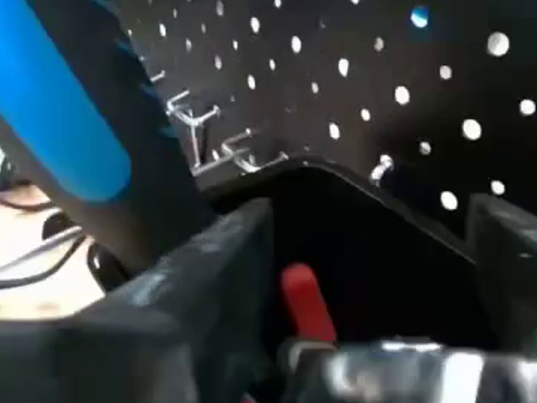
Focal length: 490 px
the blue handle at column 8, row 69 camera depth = 0.088 metres
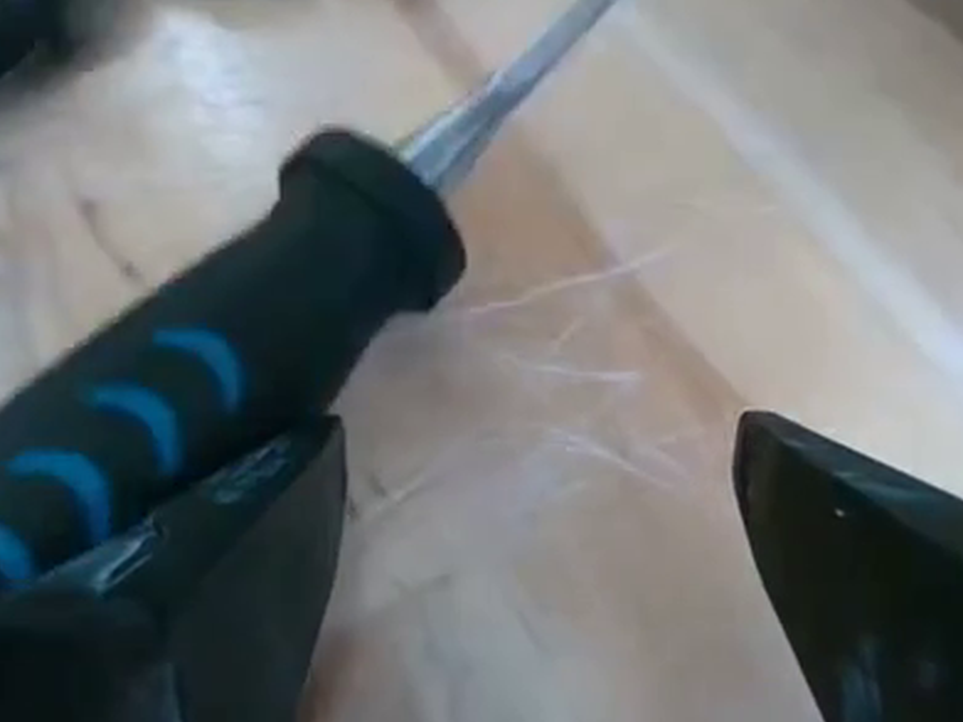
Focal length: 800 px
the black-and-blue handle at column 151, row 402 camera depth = 0.092 metres
